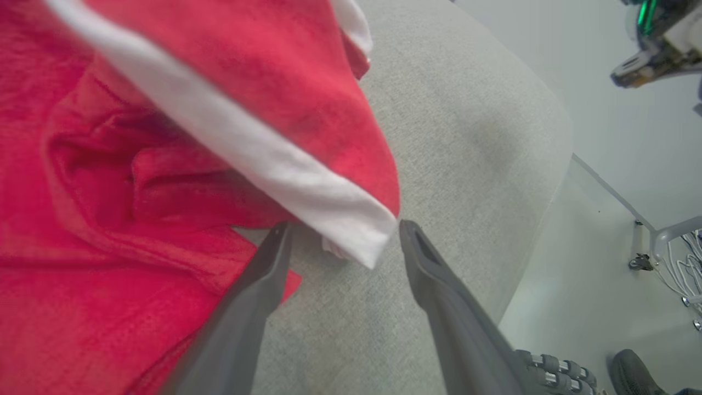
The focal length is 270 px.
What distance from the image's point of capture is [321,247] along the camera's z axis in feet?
0.461

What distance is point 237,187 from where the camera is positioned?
112 mm

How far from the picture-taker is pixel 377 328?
137 mm

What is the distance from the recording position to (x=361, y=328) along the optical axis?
13.3 centimetres

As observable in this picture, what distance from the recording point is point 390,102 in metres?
0.191

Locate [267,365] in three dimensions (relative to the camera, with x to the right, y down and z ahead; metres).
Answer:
(-0.034, 0.063, 0.107)

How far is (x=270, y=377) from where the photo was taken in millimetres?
106

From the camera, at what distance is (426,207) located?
17.1 centimetres

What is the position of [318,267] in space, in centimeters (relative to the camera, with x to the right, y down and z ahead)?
(-1.6, 3.0, 13.5)

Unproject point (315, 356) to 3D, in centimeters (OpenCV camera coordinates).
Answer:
(-1.6, 6.5, 11.7)

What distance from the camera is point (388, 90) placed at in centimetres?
19.4

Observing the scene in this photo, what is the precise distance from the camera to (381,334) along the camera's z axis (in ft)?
0.450
